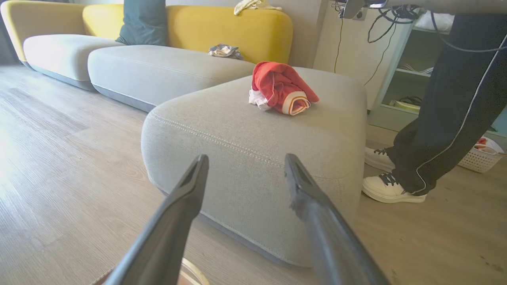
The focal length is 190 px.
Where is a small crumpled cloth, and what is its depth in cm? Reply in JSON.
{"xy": [225, 50], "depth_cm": 116.0}
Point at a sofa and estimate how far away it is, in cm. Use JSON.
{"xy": [229, 31], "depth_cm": 128.5}
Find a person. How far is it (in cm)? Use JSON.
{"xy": [448, 102], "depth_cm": 56.4}
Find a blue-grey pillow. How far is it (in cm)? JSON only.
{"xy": [144, 21], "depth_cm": 140.7}
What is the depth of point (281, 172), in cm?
36.5
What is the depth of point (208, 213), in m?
0.504
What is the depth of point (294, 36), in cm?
136.0
